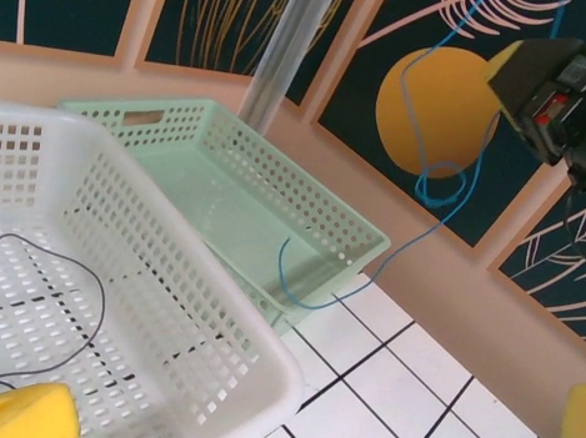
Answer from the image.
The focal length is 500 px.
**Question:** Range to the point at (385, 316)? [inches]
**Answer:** 24.9

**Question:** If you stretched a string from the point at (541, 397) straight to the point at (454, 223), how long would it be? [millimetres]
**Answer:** 252

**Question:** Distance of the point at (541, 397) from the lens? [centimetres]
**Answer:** 62.2

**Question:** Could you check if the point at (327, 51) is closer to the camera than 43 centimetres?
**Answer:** no

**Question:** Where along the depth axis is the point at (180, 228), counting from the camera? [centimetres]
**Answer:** 40.0

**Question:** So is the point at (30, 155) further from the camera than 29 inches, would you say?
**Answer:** no

